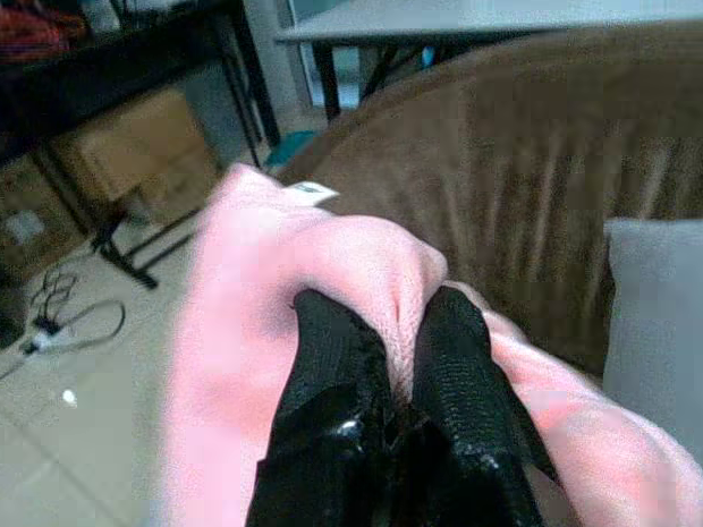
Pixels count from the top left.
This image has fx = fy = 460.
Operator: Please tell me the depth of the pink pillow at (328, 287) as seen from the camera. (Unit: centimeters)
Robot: About 8.1 centimeters.
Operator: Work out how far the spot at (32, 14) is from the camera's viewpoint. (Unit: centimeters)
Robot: The camera is 120.4 centimeters from the spot at (32, 14).
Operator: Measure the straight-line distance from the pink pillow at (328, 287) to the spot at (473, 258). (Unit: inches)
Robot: Somewhere around 20.9 inches.
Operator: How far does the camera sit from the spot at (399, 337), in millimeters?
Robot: Roughly 71 millimeters from the viewpoint.
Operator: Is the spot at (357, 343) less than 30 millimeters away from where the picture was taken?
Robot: No
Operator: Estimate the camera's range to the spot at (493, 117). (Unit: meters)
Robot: I'd estimate 0.539 meters.
